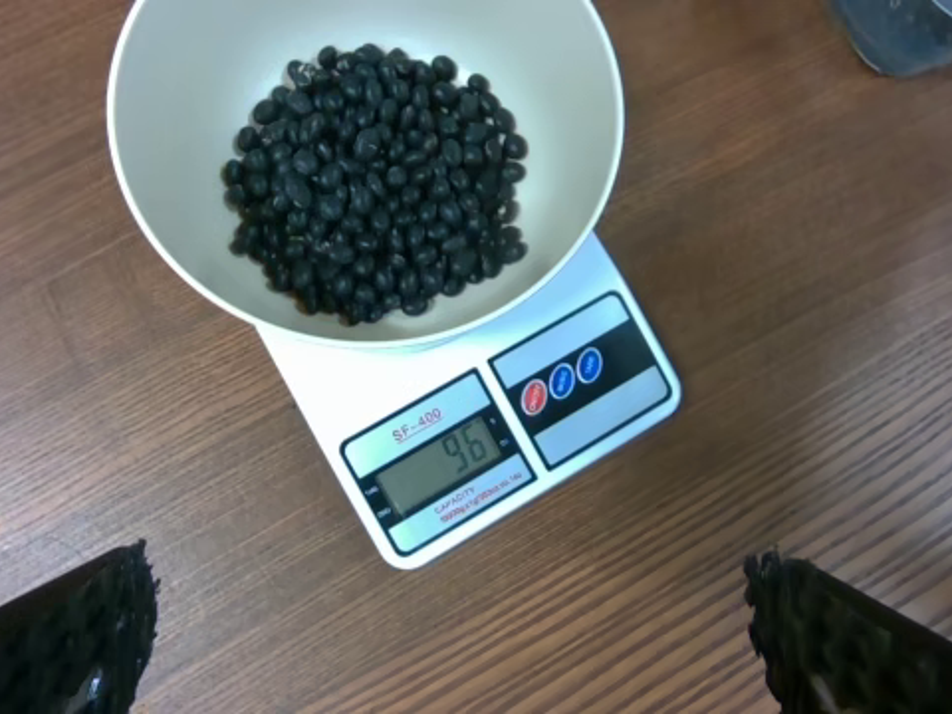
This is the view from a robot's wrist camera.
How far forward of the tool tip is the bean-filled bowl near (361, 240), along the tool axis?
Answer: 18 cm.
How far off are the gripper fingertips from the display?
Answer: 18 cm.
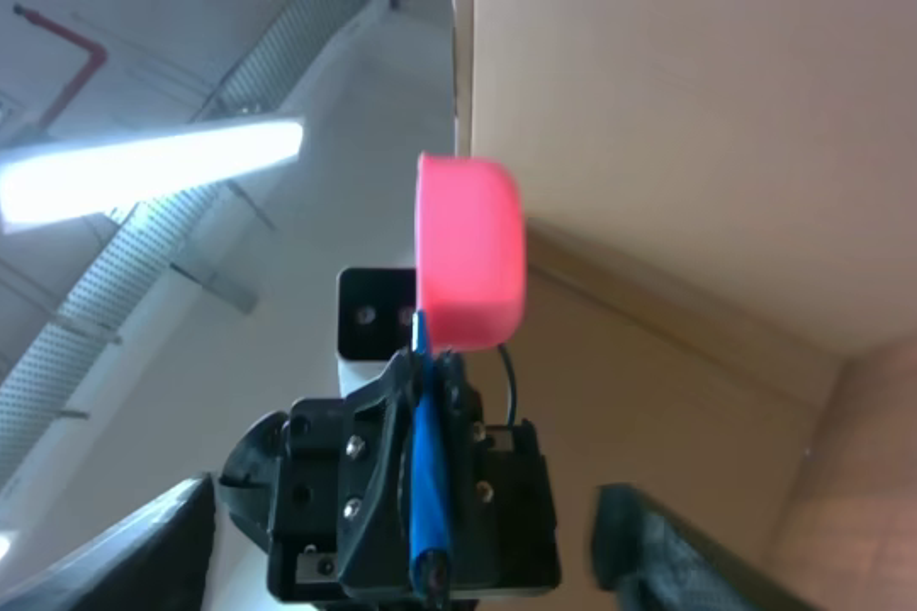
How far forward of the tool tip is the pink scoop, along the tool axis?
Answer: 10 cm.
